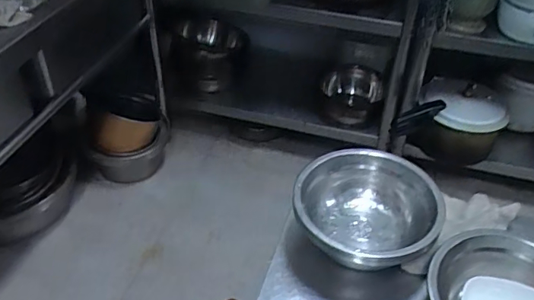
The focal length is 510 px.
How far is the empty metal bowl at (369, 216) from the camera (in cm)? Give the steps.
Edges: (292, 207), (445, 207)
Physical size: about 18.4 cm
Apparent size = 445 - 292 = 153 px
Depth = focal length * physical size / apparent size = 510 * 18.4 / 153 = 61.3 cm
